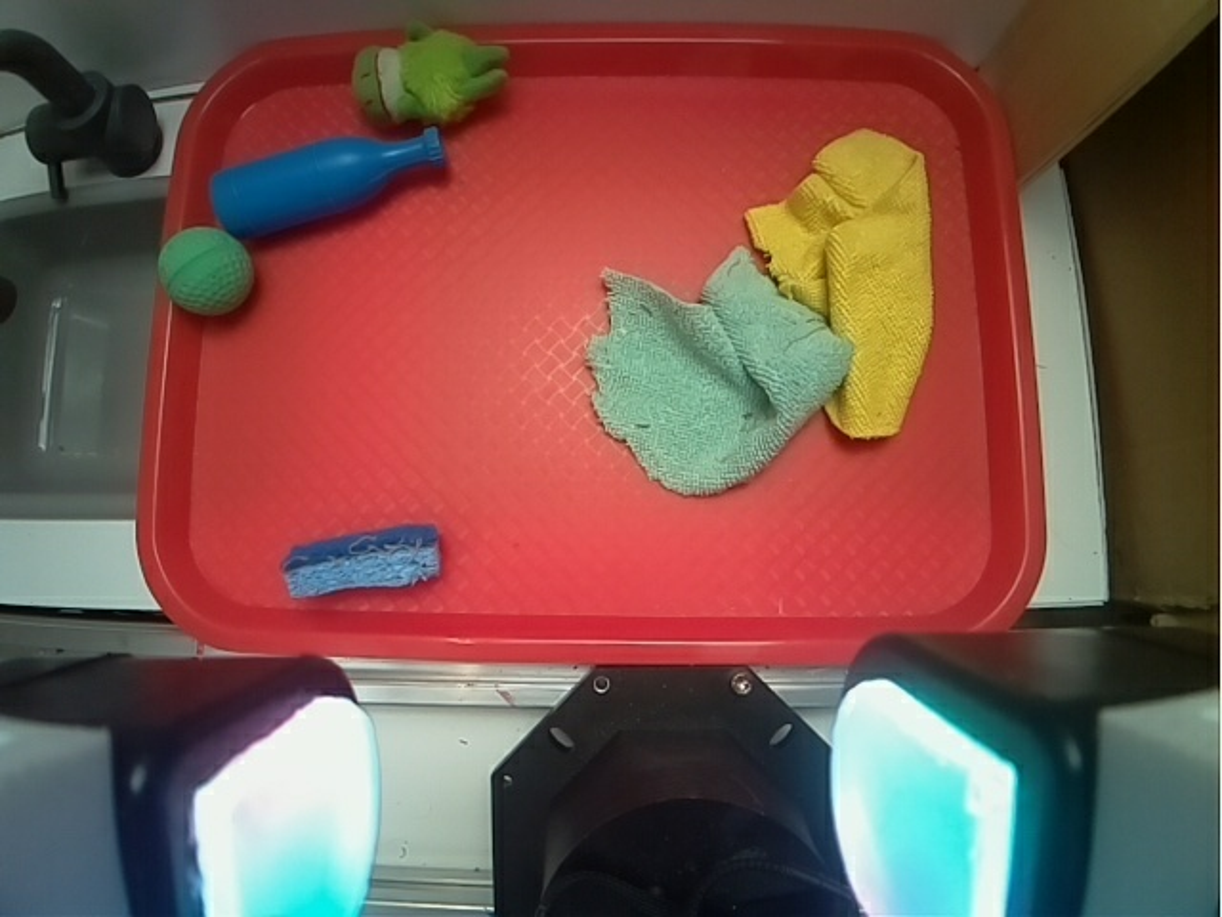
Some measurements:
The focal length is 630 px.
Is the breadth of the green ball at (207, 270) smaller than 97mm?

Yes.

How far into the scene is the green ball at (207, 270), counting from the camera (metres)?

0.273m.

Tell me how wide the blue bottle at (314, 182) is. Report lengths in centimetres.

3.3cm.

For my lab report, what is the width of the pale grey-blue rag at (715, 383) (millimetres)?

110mm.

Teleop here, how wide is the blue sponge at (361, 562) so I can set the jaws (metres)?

0.023m.

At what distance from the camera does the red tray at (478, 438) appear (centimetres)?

28.9cm.

